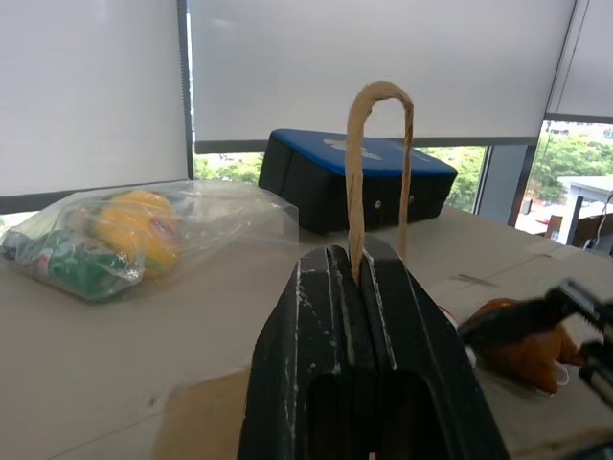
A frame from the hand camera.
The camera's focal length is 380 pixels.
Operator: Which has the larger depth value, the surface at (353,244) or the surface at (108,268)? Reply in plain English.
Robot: Between the surface at (353,244) and the surface at (108,268), the more distant from the lens is the surface at (108,268).
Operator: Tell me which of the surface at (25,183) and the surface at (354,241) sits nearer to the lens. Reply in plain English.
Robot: The nearer to the camera, of the surface at (25,183) and the surface at (354,241), is the surface at (354,241).
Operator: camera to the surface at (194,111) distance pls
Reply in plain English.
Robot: The surface at (194,111) appears at a camera distance of 760 mm.
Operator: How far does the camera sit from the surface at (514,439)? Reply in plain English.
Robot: The depth of the surface at (514,439) is 269 mm.
